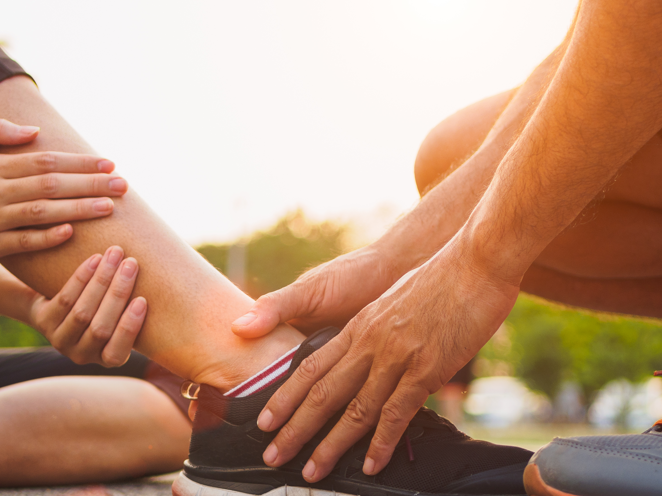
Prompt: Can you tell how far the white sock is from the camera?
Response: It's roughly 0.716 m from the lens.

Prompt: What's the straight distance from the white sock @ x=263, y=376 over to the black running shoe @ x=346, y=492?
Response: They're about 0.104 m apart.

